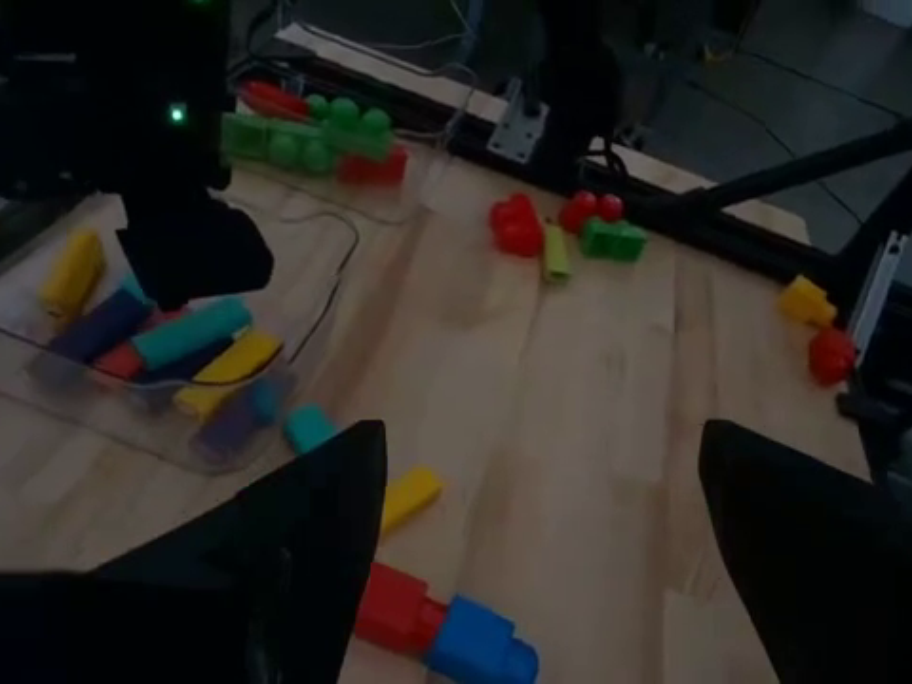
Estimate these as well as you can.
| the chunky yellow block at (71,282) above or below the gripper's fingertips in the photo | above |
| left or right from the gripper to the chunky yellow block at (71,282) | left |
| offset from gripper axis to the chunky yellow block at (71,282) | left 30.5 cm / down 4.6 cm |
